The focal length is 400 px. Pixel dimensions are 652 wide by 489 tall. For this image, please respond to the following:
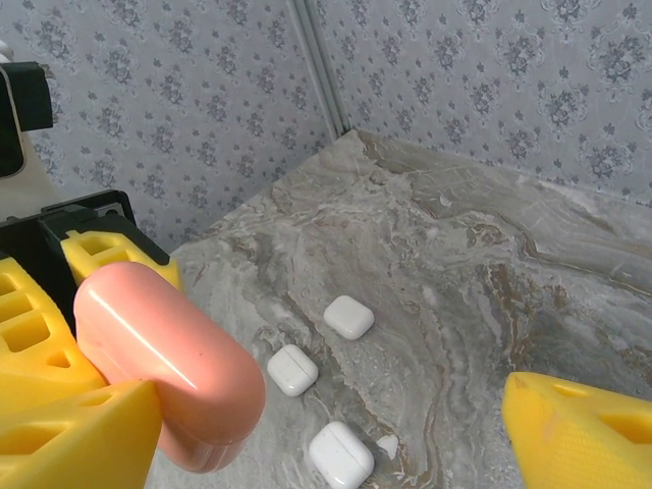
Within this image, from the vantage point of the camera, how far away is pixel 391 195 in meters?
0.649

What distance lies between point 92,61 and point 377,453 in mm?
669

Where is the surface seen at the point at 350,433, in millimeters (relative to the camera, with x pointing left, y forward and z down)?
(-22, 368, 175)

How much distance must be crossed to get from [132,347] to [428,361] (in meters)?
0.369

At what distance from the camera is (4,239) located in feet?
0.478

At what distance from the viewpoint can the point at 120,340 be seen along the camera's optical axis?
9.6cm

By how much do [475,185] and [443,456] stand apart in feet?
1.300

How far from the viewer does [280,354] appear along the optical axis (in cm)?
45.5

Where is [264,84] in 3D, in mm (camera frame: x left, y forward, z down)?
(125, 786, -319)

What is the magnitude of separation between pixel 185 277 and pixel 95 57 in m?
0.367

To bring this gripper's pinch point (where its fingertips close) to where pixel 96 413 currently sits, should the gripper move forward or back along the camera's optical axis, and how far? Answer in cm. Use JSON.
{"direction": "back", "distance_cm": 2.0}

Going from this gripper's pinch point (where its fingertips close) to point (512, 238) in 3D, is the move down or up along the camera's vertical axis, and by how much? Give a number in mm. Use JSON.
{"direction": "up", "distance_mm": 43}

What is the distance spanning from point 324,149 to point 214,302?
41.7cm

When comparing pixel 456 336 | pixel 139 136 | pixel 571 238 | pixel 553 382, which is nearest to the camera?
pixel 553 382

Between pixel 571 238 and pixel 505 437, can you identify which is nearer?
pixel 505 437

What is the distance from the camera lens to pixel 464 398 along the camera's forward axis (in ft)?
1.232

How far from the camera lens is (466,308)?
449mm

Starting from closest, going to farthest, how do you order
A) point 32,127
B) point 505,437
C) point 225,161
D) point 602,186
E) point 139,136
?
1. point 32,127
2. point 505,437
3. point 602,186
4. point 139,136
5. point 225,161

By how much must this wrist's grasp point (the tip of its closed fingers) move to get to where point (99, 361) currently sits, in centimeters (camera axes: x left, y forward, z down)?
(6.2, 1.1, -0.5)

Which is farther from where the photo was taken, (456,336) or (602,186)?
(602,186)

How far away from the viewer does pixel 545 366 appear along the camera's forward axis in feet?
1.229

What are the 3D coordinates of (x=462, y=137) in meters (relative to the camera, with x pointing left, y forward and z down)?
(-0.226, 0.666, -0.181)

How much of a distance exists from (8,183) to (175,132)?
0.614 metres

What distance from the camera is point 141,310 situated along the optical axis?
96 millimetres

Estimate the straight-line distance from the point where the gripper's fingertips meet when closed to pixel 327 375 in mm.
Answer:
363

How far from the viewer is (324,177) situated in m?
0.753

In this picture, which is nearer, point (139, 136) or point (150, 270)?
point (150, 270)
